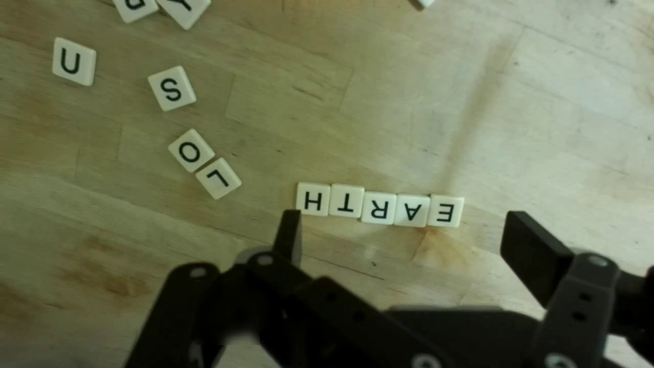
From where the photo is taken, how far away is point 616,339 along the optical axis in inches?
9.89

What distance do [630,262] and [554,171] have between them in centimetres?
8.1

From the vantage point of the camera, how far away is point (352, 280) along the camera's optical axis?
23.6 centimetres

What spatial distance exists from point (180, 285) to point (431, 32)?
0.513ft

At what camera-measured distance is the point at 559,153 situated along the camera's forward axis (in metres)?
0.20

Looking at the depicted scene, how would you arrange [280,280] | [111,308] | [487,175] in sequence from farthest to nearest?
[111,308], [487,175], [280,280]

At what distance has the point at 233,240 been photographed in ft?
0.75

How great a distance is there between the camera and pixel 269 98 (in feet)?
0.64

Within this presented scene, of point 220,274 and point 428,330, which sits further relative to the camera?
point 220,274

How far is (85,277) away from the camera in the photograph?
24.2 cm

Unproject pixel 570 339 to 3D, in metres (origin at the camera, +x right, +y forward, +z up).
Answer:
(0.048, 0.074, -0.031)

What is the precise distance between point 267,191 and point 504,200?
134 mm

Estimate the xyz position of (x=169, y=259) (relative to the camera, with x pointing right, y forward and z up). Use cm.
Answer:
(-10.0, 23.5, -4.6)

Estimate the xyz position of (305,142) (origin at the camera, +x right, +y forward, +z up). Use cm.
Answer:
(-1.3, 20.3, 2.3)

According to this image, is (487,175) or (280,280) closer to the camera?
(280,280)

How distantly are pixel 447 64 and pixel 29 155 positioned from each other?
23.3 cm

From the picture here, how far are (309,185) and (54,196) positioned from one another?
0.15 m

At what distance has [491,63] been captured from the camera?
18.5 centimetres

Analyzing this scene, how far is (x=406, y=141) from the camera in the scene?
20.1cm

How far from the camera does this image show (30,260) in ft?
0.78

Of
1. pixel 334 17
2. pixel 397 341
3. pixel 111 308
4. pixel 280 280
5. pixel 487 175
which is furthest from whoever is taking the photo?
pixel 111 308

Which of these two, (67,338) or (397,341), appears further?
(67,338)

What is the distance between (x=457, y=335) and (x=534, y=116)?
0.15 m
